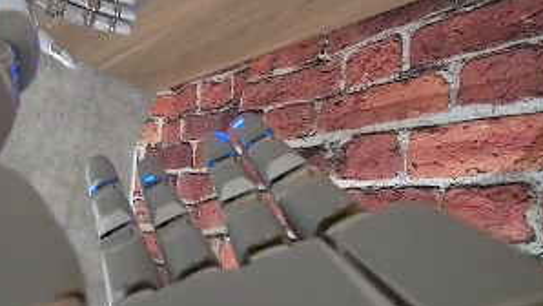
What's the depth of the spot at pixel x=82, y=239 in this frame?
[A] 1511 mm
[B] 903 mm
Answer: [B]
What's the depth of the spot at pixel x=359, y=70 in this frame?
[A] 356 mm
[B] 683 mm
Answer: [B]
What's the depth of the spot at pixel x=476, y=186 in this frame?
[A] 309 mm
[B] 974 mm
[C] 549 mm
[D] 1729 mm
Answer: [C]
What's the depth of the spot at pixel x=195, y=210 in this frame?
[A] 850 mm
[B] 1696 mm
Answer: [A]
